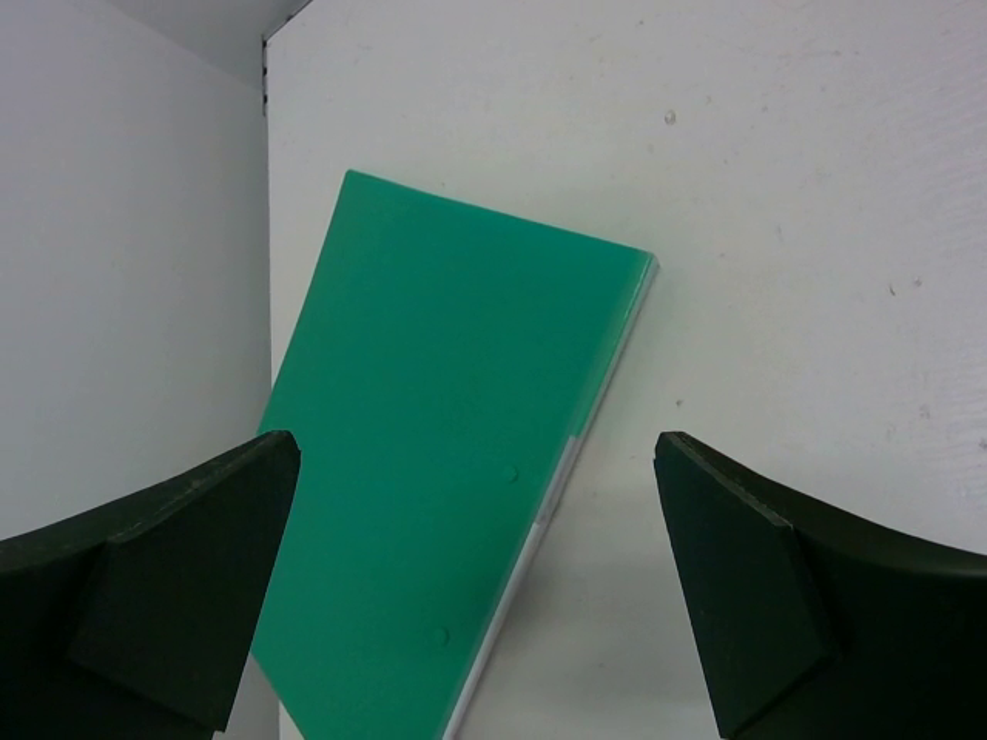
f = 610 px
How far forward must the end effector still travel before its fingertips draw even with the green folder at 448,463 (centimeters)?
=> 7.4 cm
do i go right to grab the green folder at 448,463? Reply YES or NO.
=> NO
